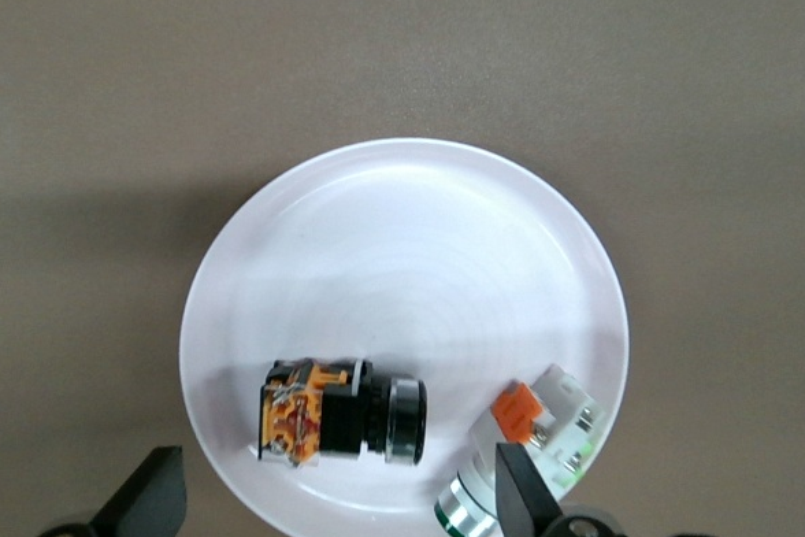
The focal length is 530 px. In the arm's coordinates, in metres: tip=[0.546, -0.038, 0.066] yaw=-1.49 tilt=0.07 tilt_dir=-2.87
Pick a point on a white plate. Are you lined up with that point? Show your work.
White plate: at (423, 258)
Spot straight below the gripper: (343, 391)
Error right in the image ≈ 0.033 m
Error up in the image ≈ 0.048 m
Image right, in the arm's axes = (cos(yaw), sin(yaw)) = (cos(-1.49), sin(-1.49)) = (0.081, -0.997)
Image up, in the arm's axes = (-sin(yaw), cos(yaw)) = (0.997, 0.081)
Move = error right * image right + error up * image up = 0.033 * (0.081, -0.997) + 0.048 * (0.997, 0.081) = (0.051, -0.029) m
Target = tip + move = (0.546, -0.038) + (0.051, -0.029) = (0.597, -0.067) m
Distance to move = sqrt(0.051^2 + (-0.029)^2) = 0.059 m
Lined up (within 0.02 m)? 0.059 >= 0.02, so no
